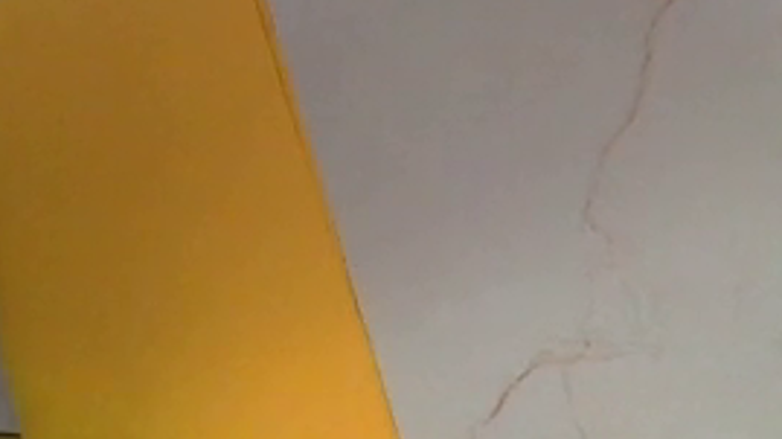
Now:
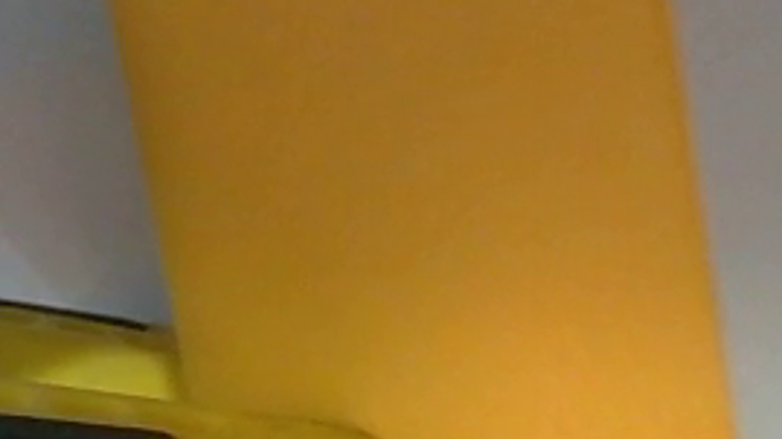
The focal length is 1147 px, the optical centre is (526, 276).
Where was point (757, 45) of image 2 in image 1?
[341, 112]
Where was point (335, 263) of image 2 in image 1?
[139, 346]
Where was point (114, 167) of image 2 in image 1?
out of view
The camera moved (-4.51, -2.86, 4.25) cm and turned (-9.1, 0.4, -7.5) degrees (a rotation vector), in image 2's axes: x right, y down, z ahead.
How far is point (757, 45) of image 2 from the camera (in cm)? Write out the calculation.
Match in image 1: (341, 112)
Lens distortion: small
With the camera's turn undone = (341, 112) rotated by (9.1, -0.4, 7.5) degrees = (362, -104)
Disparity in x = 362 − 757 = -395 px
Pixels from centre = 362 − 526 = -164 px
Depth = (focal length × move right − pixels from centre × move ahead) / disparity = (1147 × (-4.51) − (-164) × 4.25) / (-395) = (-5172.97 − (-697)) / (-395) = -4475.97 / (-395) = 11.3 cm
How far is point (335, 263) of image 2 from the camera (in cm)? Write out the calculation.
Match in image 1: (139, 346)
Lens distortion: small
With the camera's turn undone = (139, 346) rotated by (9.1, -0.4, 7.5) degrees = (134, 112)
Disparity in x = 134 − 335 = -201 px
Pixels from centre = 134 − 526 = -392 px
Depth = (focal length × move right − pixels from centre × move ahead) / disparity = (1147 × (-4.51) − (-392) × 4.25) / (-201) = (-5172.97 − (-1666)) / (-201) = -3506.97 / (-201) = 17.4 cm
